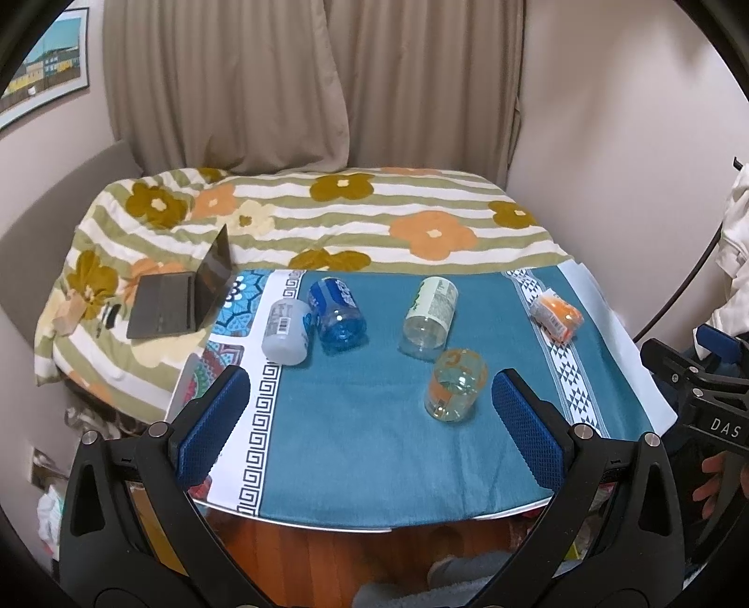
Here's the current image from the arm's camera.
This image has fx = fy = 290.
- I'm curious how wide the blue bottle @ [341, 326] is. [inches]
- around 2.3 inches
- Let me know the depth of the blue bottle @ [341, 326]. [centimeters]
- around 36.8 centimeters
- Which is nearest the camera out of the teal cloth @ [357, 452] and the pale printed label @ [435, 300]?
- the teal cloth
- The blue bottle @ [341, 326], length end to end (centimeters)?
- around 10.5 centimeters
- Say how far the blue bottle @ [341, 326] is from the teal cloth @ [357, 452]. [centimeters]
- around 16.1 centimeters
